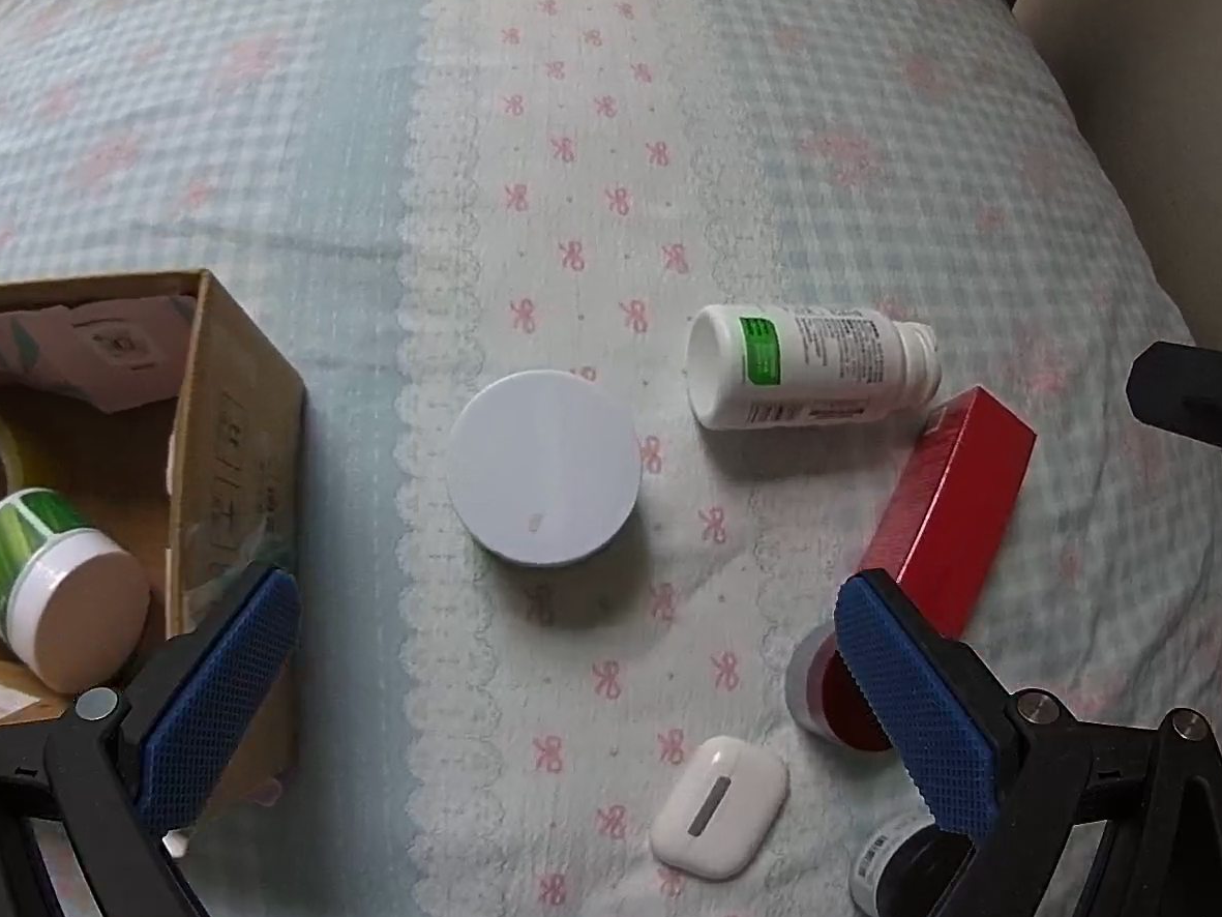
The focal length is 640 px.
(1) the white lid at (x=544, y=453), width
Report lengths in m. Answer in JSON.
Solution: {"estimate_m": 0.066}
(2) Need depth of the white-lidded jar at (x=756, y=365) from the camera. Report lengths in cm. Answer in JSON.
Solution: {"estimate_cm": 22.3}
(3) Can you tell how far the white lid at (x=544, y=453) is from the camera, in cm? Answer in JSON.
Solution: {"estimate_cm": 21.7}
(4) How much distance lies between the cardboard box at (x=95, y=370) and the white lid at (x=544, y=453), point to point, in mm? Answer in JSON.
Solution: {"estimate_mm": 189}
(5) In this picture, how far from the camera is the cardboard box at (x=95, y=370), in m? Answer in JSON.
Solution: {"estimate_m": 0.210}
